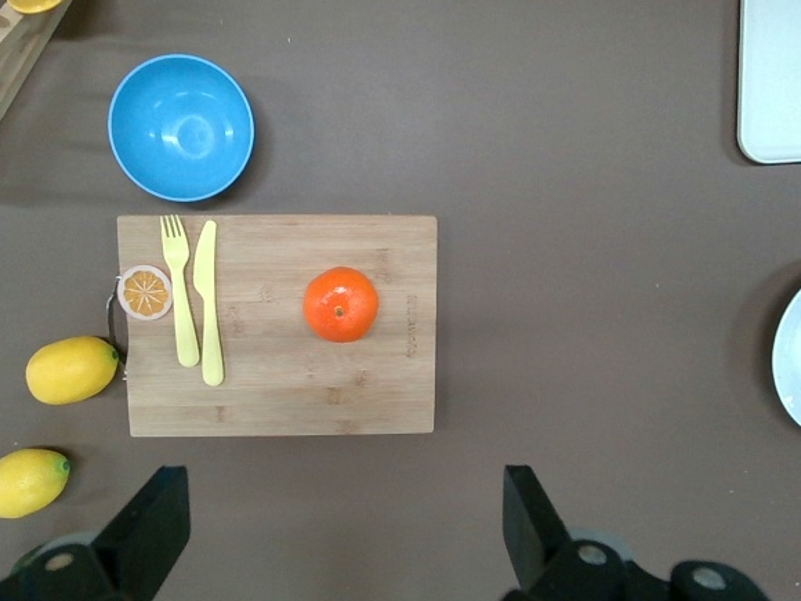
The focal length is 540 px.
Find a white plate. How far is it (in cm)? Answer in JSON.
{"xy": [796, 346], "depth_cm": 59.8}
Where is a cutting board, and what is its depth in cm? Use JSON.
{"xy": [292, 383], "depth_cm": 57.6}
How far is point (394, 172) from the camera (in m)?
0.57
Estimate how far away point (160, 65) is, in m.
0.50
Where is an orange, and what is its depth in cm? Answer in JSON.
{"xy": [341, 303], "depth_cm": 51.1}
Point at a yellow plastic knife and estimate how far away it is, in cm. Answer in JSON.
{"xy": [203, 270], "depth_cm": 55.2}
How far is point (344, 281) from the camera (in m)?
0.52
